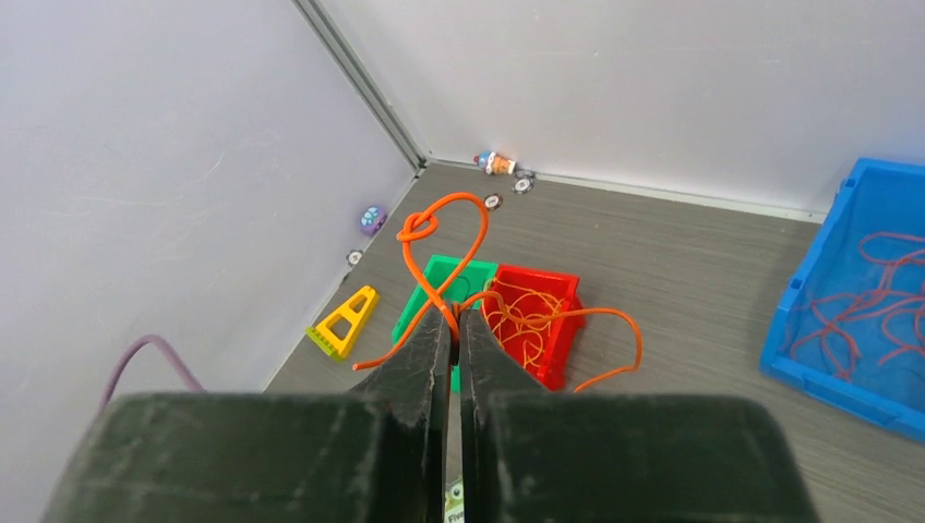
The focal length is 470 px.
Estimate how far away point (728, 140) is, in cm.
59.1
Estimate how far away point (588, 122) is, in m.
0.698
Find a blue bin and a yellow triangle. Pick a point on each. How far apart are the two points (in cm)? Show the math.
Blue bin: at (878, 391), depth ≈ 46.3 cm
Yellow triangle: at (355, 311), depth ≈ 85.7 cm
Offset in the image plane ≈ 61.2 cm
Depth offset = 85.7 - 46.3 = 39.4 cm
Straight-line distance = √(offset in the image plane² + depth offset²) = √(61.2² + 39.4²) = 72.8 cm
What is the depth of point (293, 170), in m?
0.862
